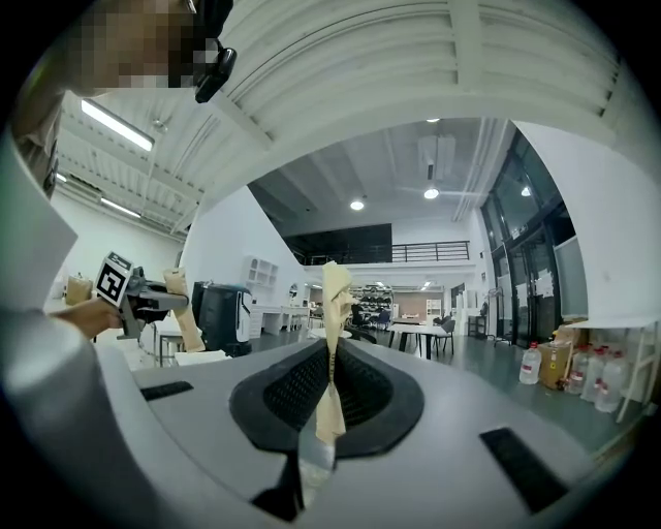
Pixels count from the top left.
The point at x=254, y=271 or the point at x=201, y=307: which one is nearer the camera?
point at x=201, y=307

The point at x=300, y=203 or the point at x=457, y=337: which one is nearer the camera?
point at x=457, y=337

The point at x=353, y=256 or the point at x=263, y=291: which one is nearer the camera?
point at x=263, y=291

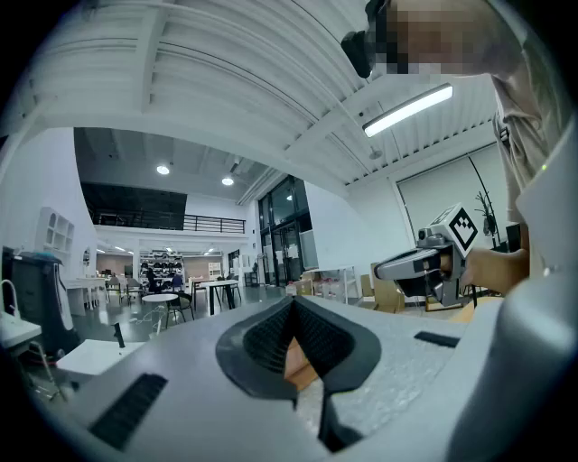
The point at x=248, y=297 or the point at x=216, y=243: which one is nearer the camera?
point at x=248, y=297

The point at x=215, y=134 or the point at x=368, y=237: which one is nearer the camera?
point at x=215, y=134

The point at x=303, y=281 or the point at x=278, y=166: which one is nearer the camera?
point at x=278, y=166

